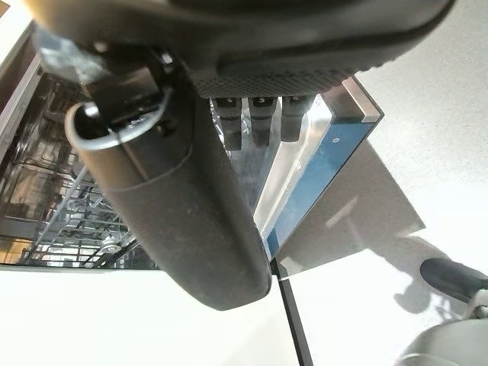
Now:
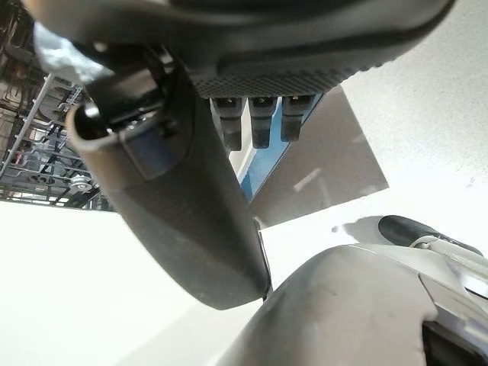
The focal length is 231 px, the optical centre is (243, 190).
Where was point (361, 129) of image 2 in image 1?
[385, 166]
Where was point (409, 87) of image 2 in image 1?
[430, 123]
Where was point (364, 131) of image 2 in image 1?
[389, 168]
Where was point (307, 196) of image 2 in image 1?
[335, 238]
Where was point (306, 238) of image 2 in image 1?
[339, 285]
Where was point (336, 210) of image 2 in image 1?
[370, 254]
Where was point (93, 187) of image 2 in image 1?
[122, 248]
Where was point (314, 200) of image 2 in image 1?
[344, 243]
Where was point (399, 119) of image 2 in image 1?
[425, 155]
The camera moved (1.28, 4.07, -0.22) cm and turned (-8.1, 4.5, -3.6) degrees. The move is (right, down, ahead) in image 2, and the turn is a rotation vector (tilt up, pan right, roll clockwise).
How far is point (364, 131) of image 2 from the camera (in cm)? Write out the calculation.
Same point in image 1: (389, 168)
Lens distortion: small
Without the rotation = (389, 168) rotated by (8.1, -4.5, 3.6) degrees = (369, 145)
Parallax in y = 145 − 131 = 14 px
Pixels from centre = 145 − 190 = -45 px
Depth = (focal length × move down − pixels from centre × move ahead) / parallax = (231 × 4.07 − (-45) × (-0.22)) / 14 = (940.17 − 9.9) / 14 = 930.27 / 14 = 66.4 cm
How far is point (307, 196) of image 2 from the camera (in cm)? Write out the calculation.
Same point in image 1: (335, 238)
Lens distortion: small
Without the rotation = (335, 238) rotated by (8.1, -4.5, 3.6) degrees = (311, 209)
Parallax in y = 209 − 196 = 13 px
Pixels from centre = 209 − 190 = 19 px
Depth = (focal length × move down − pixels from centre × move ahead) / parallax = (231 × 4.07 − 19 × (-0.22)) / 13 = (940.17 − (-4.18)) / 13 = 944.35 / 13 = 72.6 cm
